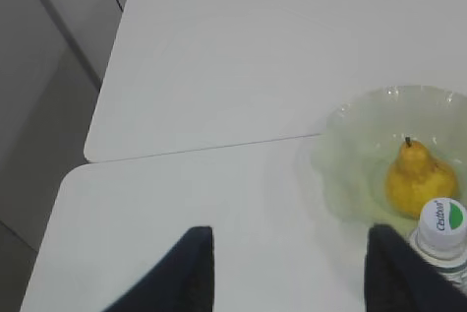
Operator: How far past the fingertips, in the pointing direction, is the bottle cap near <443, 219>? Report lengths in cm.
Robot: 18.8 cm
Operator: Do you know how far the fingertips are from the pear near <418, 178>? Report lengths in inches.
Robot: 15.5 in
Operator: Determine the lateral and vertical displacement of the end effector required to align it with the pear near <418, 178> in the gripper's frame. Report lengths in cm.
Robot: right by 13.5 cm, down by 14.6 cm
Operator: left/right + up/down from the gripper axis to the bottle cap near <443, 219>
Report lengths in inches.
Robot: right by 4.3 in, down by 4.0 in
